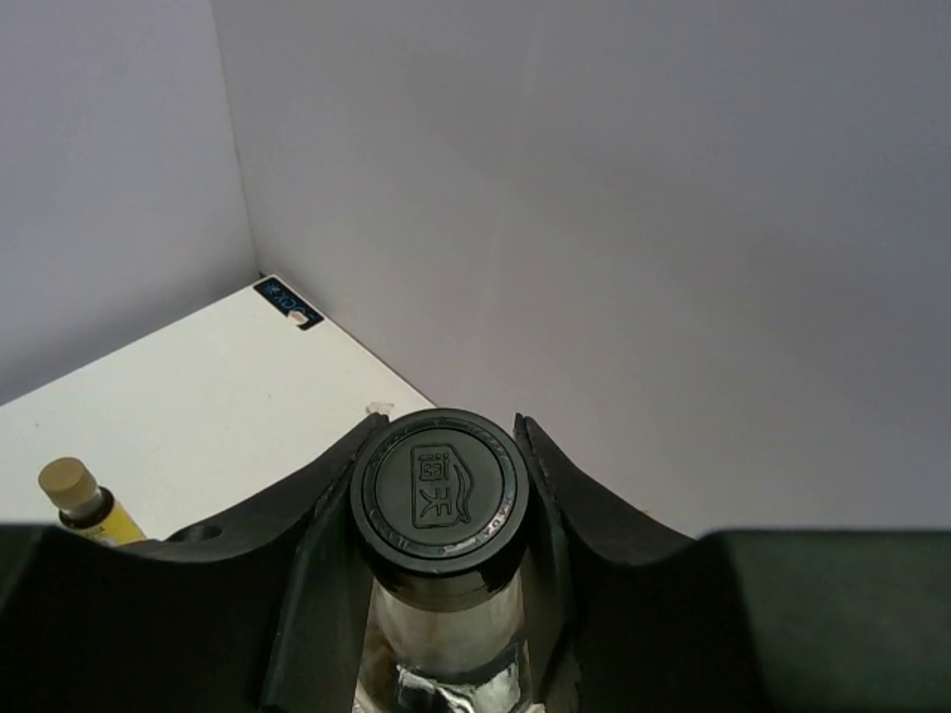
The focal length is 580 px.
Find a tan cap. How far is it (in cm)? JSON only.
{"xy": [67, 483], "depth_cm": 40.1}
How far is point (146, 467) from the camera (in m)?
0.579
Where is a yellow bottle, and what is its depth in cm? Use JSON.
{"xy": [91, 511], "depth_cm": 42.7}
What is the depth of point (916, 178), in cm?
28.0
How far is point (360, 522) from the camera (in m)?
0.095
